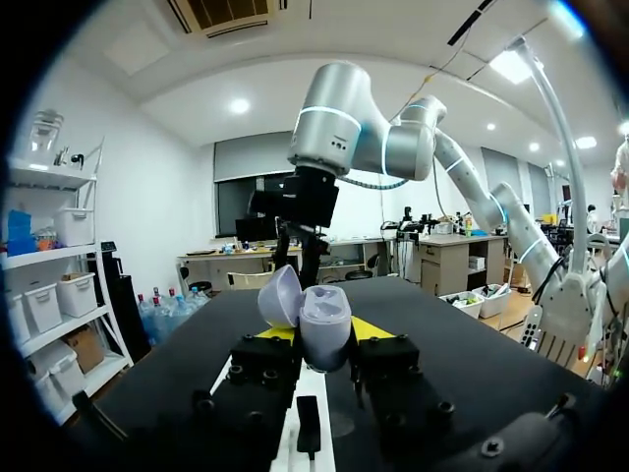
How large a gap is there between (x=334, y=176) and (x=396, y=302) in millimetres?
377

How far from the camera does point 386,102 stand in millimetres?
2092

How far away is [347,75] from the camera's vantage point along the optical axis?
0.766 feet

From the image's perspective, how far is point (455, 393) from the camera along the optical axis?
0.540ft

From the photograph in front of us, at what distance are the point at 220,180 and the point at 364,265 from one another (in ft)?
8.221

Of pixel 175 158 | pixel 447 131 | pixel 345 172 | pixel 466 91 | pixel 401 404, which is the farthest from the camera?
pixel 447 131

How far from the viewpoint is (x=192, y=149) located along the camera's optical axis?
2501 mm

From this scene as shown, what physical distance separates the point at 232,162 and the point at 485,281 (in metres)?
3.772

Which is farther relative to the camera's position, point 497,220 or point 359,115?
point 497,220

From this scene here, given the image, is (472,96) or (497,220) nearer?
(497,220)

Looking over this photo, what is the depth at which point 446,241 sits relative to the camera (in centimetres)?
169.5

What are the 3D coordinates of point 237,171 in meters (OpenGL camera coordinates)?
(-1.347, 1.065, -2.894)

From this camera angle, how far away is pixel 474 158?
116.54 inches

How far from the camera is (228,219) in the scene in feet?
9.844

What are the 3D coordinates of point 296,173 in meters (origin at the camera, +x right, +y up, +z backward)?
(-0.038, 0.092, -0.273)

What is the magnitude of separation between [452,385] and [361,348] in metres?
0.232

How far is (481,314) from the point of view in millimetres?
1318

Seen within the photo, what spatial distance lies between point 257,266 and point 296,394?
2.563 meters

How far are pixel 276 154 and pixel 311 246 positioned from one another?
302.4 centimetres

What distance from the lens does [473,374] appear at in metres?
0.185

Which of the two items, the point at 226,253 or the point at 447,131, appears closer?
the point at 226,253

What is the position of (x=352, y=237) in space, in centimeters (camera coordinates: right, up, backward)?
(39.9, 3.9, -292.0)

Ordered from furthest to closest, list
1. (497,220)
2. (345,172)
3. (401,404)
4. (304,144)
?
(497,220) → (345,172) → (304,144) → (401,404)
